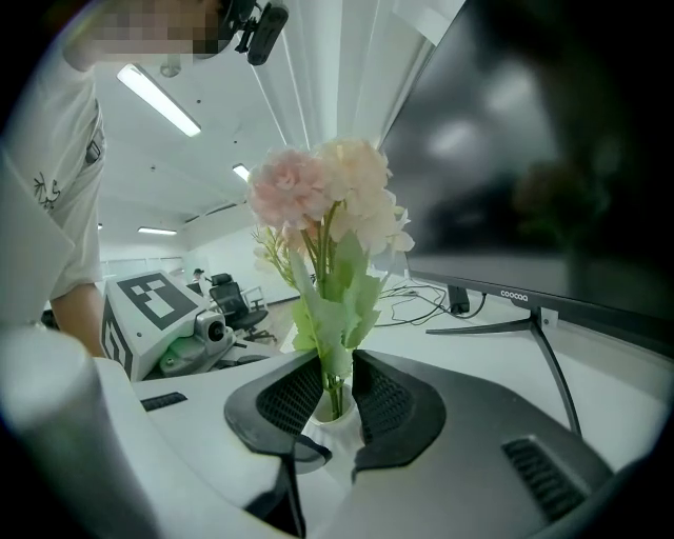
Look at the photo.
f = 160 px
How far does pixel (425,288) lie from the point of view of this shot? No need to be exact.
Roughly 58 cm from the viewpoint.
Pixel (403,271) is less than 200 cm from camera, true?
Yes.
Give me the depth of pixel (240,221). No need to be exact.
It's 393 cm away.
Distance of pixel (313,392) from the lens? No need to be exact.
It's about 8 cm away.
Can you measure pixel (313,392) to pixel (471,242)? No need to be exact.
Close to 28 cm.
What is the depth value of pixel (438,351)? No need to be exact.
About 25 cm.
